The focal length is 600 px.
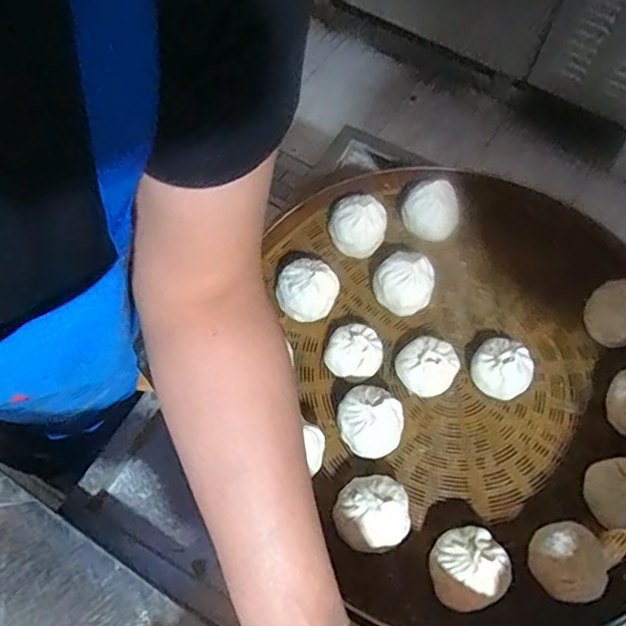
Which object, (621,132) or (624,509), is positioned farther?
(621,132)

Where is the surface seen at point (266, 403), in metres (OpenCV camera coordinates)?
(-0.027, 0.052, 0.341)

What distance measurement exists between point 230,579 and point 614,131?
5.315 feet

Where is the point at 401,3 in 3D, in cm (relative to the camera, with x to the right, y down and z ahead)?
(25.0, -87.1, 167.5)

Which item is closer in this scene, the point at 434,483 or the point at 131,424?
the point at 434,483

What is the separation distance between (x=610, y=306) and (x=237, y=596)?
1.614ft

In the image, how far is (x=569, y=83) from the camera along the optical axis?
156.7cm

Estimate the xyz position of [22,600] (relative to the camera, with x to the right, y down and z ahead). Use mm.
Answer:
(-243, 240, 498)

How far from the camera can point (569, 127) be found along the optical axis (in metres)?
1.640

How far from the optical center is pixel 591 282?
2.178 feet

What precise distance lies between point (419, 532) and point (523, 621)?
118 millimetres

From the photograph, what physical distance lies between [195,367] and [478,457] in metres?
0.353

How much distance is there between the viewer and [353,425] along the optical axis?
545 mm

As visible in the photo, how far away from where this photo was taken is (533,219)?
0.714 m

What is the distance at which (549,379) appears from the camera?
62.4cm

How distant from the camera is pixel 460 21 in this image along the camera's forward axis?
5.210 ft

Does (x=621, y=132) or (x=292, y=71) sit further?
(x=621, y=132)

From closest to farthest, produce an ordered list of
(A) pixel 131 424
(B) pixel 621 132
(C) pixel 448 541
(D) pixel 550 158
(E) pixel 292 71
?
(E) pixel 292 71 → (C) pixel 448 541 → (A) pixel 131 424 → (B) pixel 621 132 → (D) pixel 550 158

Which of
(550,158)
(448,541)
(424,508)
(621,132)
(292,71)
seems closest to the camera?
(292,71)

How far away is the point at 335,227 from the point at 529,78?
124.3cm

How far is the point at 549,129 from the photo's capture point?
1682 millimetres

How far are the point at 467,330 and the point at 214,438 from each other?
393 mm

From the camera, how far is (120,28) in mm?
188
